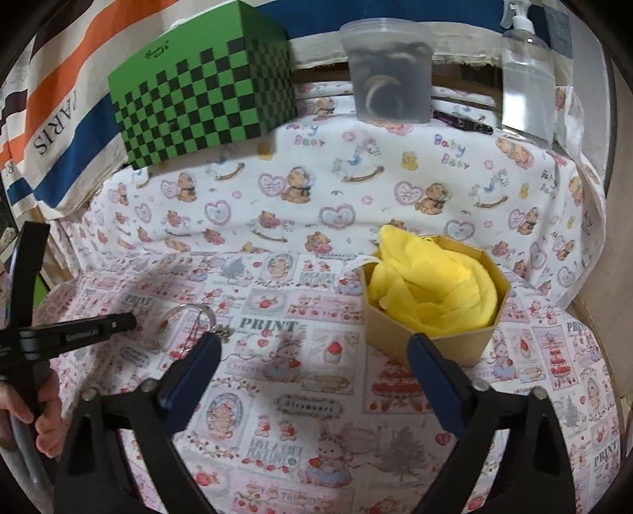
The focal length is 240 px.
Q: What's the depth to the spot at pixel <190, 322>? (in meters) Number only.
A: 0.21
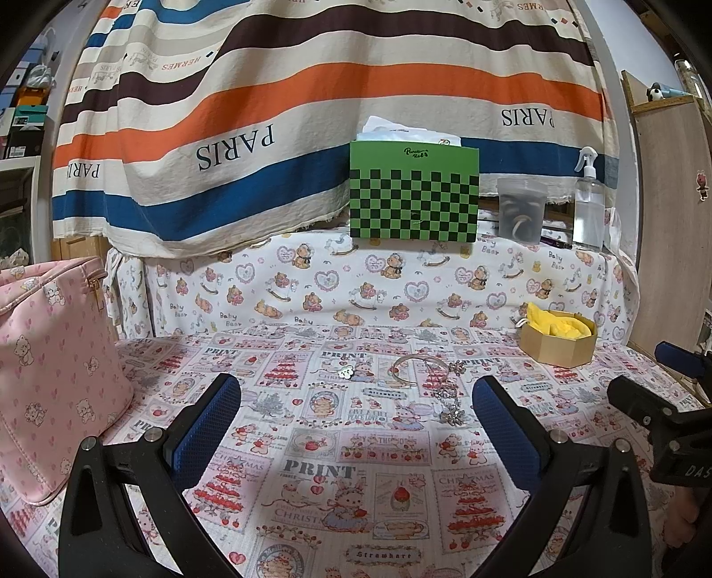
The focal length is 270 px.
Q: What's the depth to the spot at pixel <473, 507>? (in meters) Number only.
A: 0.13
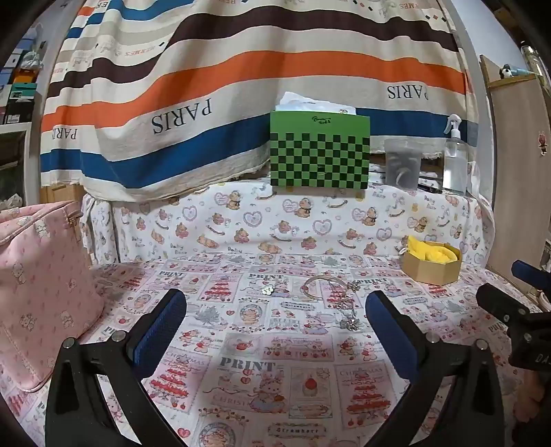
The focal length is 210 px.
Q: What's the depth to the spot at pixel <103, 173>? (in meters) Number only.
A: 0.37
